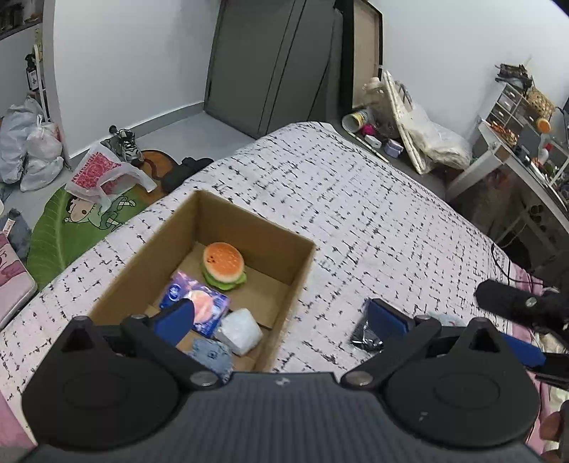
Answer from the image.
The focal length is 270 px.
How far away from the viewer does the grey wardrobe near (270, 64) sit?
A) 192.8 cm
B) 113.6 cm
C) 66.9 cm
B
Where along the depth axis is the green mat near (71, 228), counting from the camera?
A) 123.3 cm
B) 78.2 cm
B
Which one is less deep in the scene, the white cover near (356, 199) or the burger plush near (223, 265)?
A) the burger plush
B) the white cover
A
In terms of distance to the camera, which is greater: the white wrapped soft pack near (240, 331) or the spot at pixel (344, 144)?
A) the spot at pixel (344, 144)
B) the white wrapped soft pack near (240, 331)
A
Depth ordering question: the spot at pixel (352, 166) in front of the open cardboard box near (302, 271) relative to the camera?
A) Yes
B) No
B
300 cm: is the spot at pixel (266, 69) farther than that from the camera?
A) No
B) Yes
A
